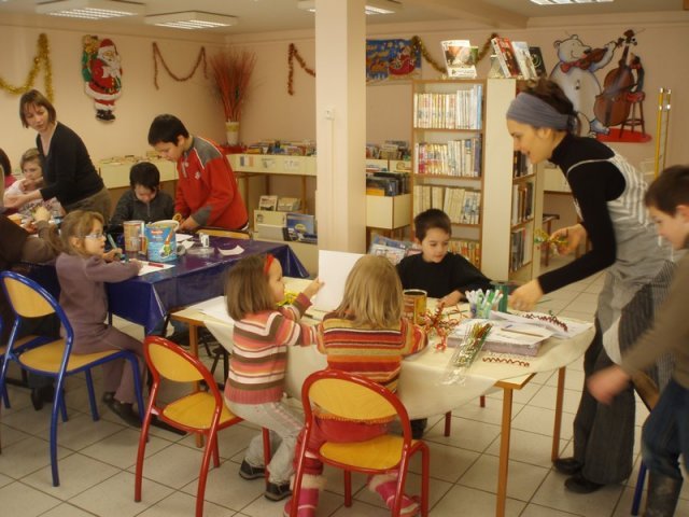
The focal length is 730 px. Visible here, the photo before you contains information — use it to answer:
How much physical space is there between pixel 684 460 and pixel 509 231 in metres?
3.76

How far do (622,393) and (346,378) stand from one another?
1.17 meters

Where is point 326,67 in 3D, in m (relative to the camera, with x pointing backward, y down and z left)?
(-5.23, -1.37, 0.13)

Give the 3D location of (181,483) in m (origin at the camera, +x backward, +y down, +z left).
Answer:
(-3.10, 0.95, 0.69)

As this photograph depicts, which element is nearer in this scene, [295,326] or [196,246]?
[295,326]

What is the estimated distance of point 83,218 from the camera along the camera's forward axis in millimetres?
3430

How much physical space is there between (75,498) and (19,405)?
3.74 ft

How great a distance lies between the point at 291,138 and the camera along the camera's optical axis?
9.96 meters

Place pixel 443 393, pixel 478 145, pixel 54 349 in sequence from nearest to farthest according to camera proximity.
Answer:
1. pixel 443 393
2. pixel 54 349
3. pixel 478 145

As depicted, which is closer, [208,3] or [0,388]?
[0,388]

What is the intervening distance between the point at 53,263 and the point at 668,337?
295 cm

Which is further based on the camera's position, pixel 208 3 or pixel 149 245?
pixel 208 3

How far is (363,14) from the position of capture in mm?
5270

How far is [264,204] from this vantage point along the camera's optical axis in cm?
906

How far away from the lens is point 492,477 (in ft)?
10.2

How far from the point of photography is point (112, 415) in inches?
149

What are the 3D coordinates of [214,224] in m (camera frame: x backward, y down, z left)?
(-4.56, -0.21, 0.81)

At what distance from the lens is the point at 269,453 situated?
10.1 ft

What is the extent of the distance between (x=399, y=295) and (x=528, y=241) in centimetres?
394

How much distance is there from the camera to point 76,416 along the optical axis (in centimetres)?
379

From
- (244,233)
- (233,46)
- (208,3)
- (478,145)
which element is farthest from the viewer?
(233,46)

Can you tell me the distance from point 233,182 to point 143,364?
4.50 ft

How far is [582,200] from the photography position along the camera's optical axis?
250cm
